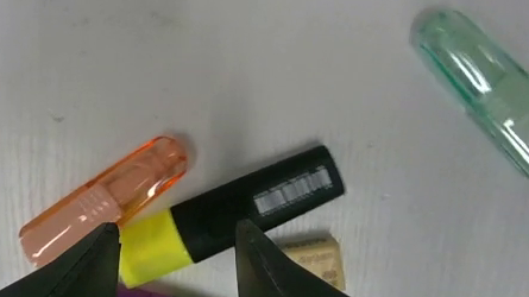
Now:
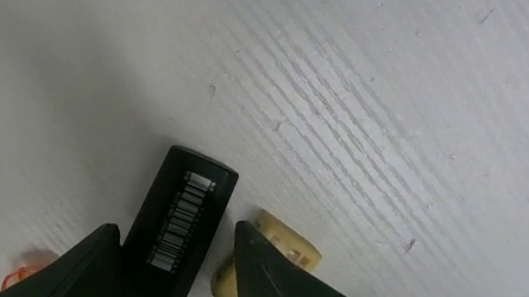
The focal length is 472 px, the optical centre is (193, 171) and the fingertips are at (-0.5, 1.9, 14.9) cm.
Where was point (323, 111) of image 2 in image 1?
[415, 213]
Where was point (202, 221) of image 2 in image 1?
[305, 200]
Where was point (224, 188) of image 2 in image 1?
[332, 192]
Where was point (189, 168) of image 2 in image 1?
[325, 164]
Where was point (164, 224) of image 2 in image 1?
[283, 184]
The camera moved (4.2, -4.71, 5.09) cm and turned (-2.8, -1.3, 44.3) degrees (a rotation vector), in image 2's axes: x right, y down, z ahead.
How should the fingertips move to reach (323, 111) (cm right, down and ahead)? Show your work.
In image 1: (415, 213)
Lens distortion: small
With the camera's turn undone = (415, 213) rotated by (2.8, 1.3, -44.3) degrees = (386, 19)
Disparity in y = 19 - 111 = -92 px
Pixels from centre = 19 - 171 = -152 px
Depth = (focal length * move down - pixels from centre * move ahead) / disparity = (472 * (-4.71) - (-152) * 5.09) / (-92) = (-2223.12 - (-773.68)) / (-92) = -1449.44 / (-92) = 15.8 cm
Right of the camera = (x - centre x) * depth / focal length = (323 - 193) * 15.8 / 472 = 4.4 cm
Down from the camera = (y - centre y) * depth / focal length = (111 - 171) * 15.8 / 472 = -2.0 cm
From the fingertips = (right, down, depth) - fingertips = (4.4, -2.0, 15.8) - (-0.5, 1.9, 14.9) = (4.9, -3.9, 0.9) cm
Between the fingers? no
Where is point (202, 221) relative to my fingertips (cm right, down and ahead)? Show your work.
In image 1: (305, 200)
Lens distortion: small
With the camera's turn undone = (305, 200) rotated by (2.8, 1.3, -44.3) degrees = (295, 88)
Disparity in y = 88 - 221 = -133 px
Pixels from centre = 88 - 171 = -83 px
Depth = (focal length * move down - pixels from centre * move ahead) / disparity = (472 * (-4.71) - (-83) * 5.09) / (-133) = (-2223.12 - (-422.47)) / (-133) = -1800.65 / (-133) = 13.5 cm
Right of the camera = (x - centre x) * depth / focal length = (202 - 193) * 13.5 / 472 = 0.3 cm
Down from the camera = (y - centre y) * depth / focal length = (221 - 171) * 13.5 / 472 = 1.4 cm
From the fingertips = (right, down, depth) - fingertips = (0.3, 1.4, 13.5) - (-0.5, 1.9, 14.9) = (0.8, -0.5, -1.4) cm
Between the fingers? maybe
